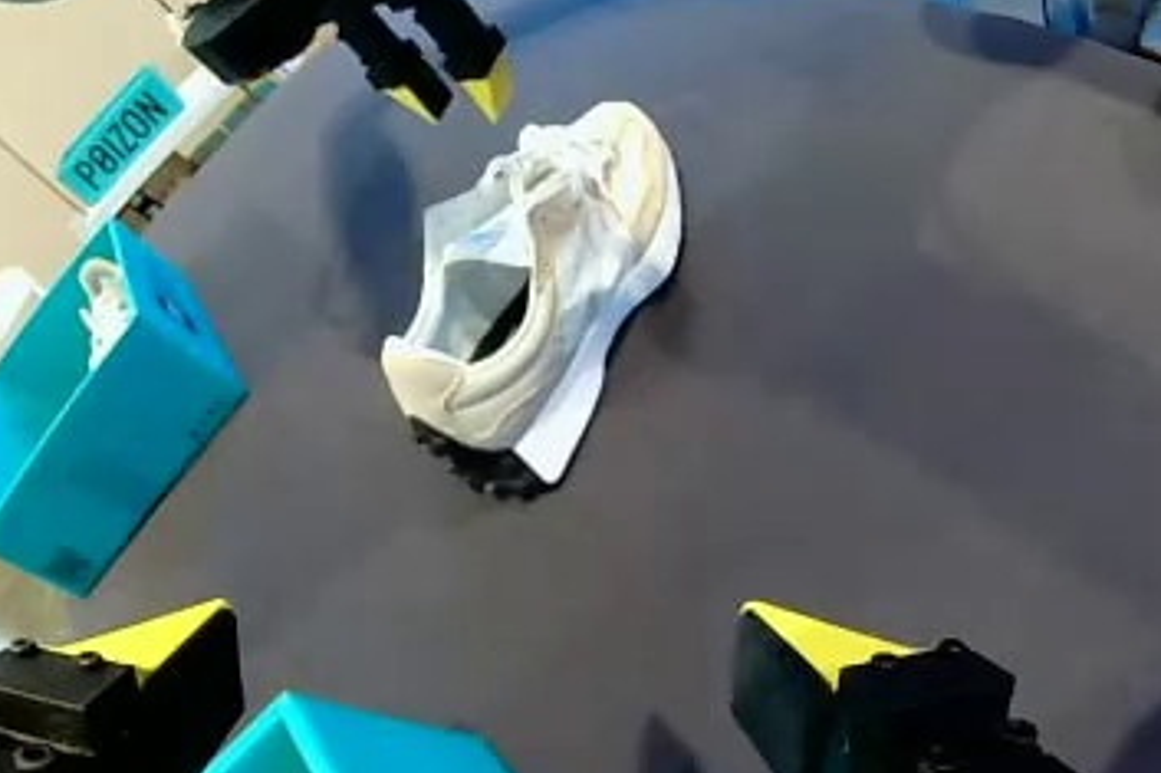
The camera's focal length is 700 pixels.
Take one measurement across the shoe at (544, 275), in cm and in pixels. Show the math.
Real span ≈ 13.6 cm
Endpoints: (428, 213), (625, 319)
Span in the image = √((625 - 428)² + (319 - 213)²) = 224 px
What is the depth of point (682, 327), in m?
0.42
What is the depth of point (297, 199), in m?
0.82
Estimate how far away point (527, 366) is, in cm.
37.5
